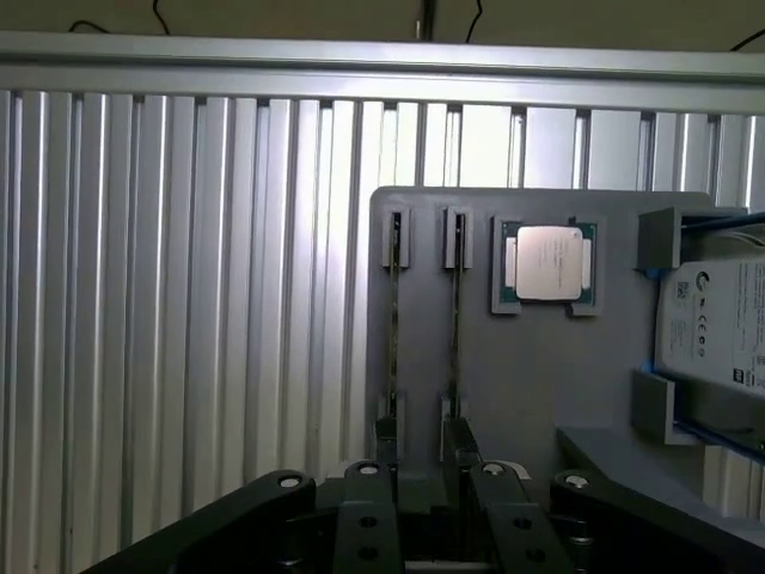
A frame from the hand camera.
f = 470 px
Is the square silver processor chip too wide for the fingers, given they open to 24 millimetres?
yes
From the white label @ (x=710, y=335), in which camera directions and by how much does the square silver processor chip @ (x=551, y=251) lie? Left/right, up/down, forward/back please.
64 millimetres to the left, 44 millimetres up and 41 millimetres forward
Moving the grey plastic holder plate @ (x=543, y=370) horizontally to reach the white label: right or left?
right
